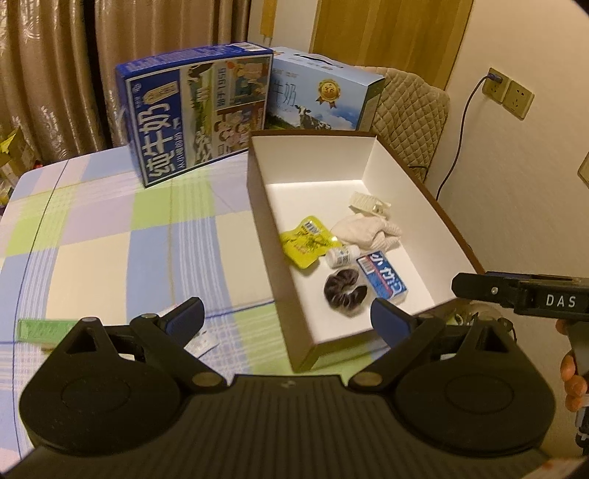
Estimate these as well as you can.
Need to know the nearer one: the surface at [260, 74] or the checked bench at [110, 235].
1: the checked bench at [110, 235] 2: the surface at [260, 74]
1
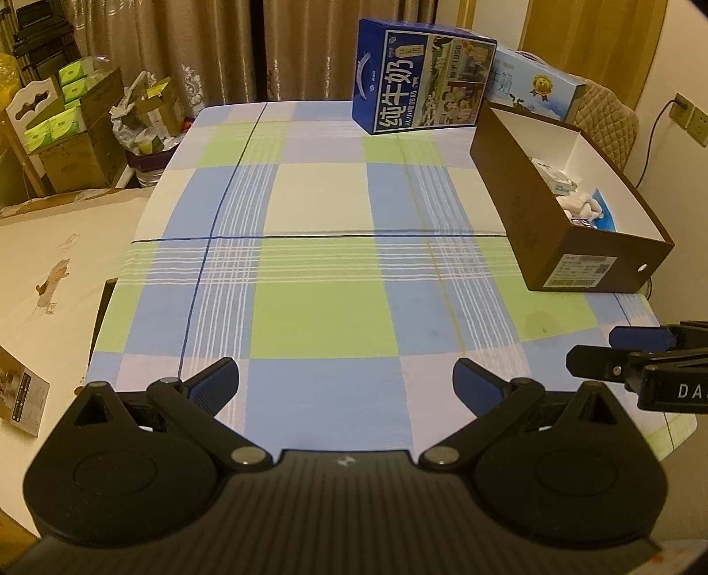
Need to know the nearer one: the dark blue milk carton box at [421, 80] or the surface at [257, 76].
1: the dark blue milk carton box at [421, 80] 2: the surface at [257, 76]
1
